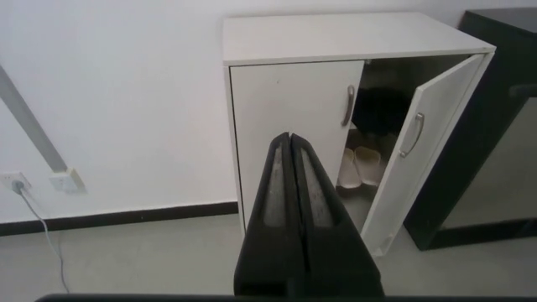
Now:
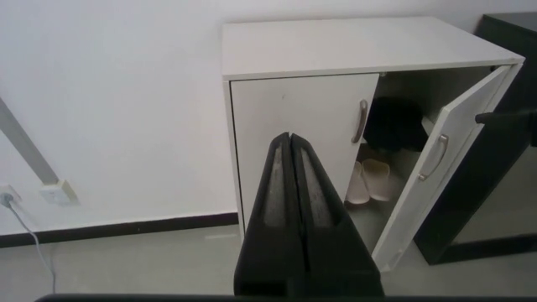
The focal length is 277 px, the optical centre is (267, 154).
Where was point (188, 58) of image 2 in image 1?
[190, 51]
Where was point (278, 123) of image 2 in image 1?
[274, 109]
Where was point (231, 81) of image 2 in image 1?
[230, 67]
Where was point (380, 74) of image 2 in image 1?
[365, 61]
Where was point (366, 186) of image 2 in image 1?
[357, 172]
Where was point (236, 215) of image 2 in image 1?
[236, 204]
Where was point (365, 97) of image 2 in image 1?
[352, 83]
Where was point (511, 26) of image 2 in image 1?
[489, 21]
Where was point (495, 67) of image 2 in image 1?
[470, 55]
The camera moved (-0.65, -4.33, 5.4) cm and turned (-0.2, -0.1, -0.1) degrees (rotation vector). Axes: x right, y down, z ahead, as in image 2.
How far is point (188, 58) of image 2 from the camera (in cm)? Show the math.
Same point in image 1: (190, 51)
Lens distortion: small
With the camera's turn undone = (190, 51) rotated by (0.2, 0.1, 0.1) degrees = (191, 50)
Disparity in y = 50 - 58 = -8 px, too small to triangulate
Depth ≈ 74.6 cm
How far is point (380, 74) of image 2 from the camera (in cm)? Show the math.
Same point in image 1: (365, 61)
Lens distortion: small
With the camera's turn undone = (365, 61) rotated by (0.2, 0.1, 0.1) degrees = (366, 60)
Disparity in x = 366 - 380 = -14 px
Pixels from centre = 366 - 267 = 99 px
Depth = (focal length * move right - pixels from centre * move ahead) / disparity = (277 * (-0.65) - 99 * 5.4) / (-14) = (-180.05 - 534.6) / (-14) = -714.65 / (-14) = 51.0 cm
